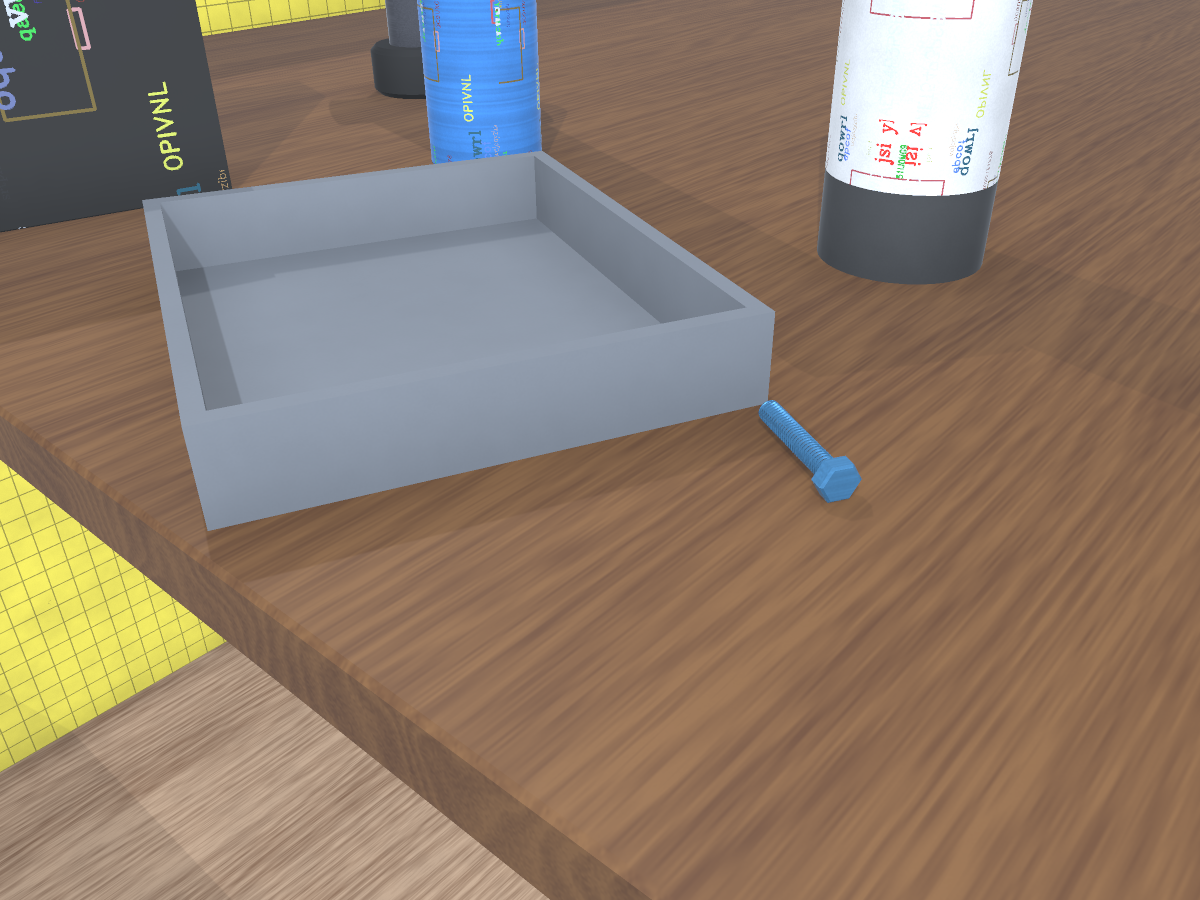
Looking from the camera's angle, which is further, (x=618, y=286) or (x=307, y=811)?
(x=307, y=811)

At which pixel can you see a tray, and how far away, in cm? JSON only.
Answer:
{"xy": [424, 304], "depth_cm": 43.7}

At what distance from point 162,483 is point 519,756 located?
0.538 ft

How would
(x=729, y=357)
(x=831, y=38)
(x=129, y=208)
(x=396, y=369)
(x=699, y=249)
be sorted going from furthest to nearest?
(x=831, y=38) → (x=129, y=208) → (x=699, y=249) → (x=396, y=369) → (x=729, y=357)

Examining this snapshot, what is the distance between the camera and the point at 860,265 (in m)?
0.463

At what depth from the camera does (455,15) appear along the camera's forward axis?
55.3 cm

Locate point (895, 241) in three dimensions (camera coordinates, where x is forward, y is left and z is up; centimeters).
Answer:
(45.0, -12.9, 9.1)

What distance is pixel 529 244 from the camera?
0.498 m

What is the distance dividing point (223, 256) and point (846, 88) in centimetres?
28.8

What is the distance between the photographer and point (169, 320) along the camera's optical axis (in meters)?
0.346

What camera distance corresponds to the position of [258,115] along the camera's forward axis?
740 millimetres

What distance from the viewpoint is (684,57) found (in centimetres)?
90.9

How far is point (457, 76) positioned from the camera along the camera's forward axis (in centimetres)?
56.9

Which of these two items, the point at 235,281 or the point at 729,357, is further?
the point at 235,281

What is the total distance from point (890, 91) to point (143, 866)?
3.283ft

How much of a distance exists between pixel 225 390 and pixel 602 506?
15.3cm

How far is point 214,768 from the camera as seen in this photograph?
113.1cm

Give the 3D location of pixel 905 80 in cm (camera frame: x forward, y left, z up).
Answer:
(41.7, -12.3, 14.9)
